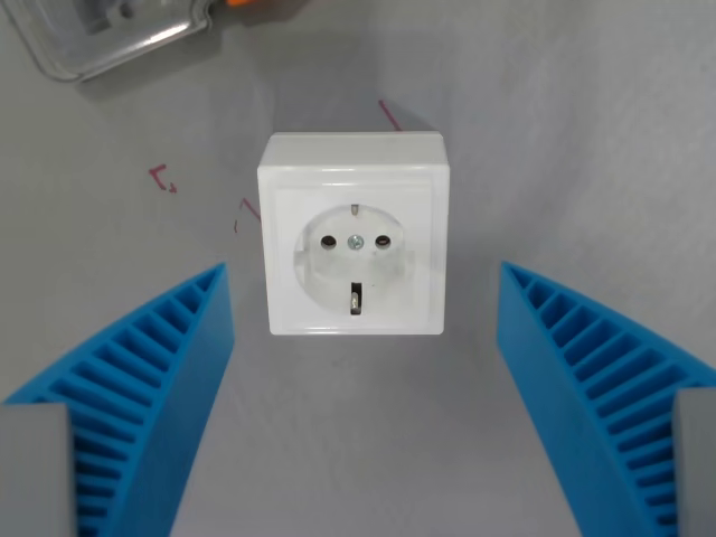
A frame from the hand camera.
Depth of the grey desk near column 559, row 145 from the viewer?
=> 253 mm
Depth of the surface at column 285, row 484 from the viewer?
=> 324 mm
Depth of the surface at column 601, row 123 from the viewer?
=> 250 mm
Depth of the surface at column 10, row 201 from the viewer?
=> 264 mm
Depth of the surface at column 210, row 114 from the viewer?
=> 249 mm
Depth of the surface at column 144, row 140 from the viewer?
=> 253 mm
